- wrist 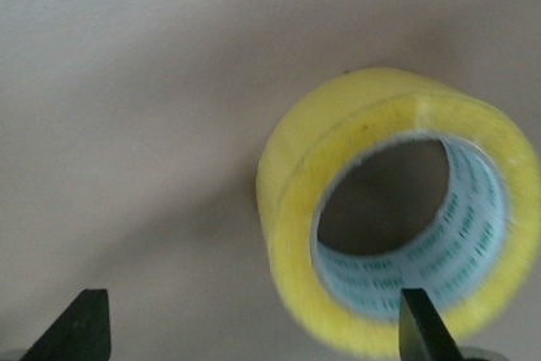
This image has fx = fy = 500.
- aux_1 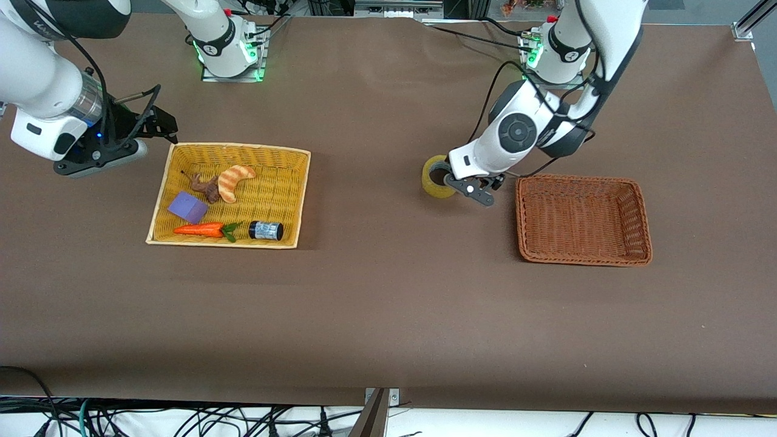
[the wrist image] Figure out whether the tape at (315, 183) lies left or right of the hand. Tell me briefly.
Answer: It's right for the tape at (315, 183).
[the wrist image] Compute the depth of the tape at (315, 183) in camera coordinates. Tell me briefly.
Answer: Roughly 16.8cm from the viewpoint.
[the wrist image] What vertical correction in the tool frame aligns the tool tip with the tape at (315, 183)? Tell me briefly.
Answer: Shift 3.7cm up to line up.
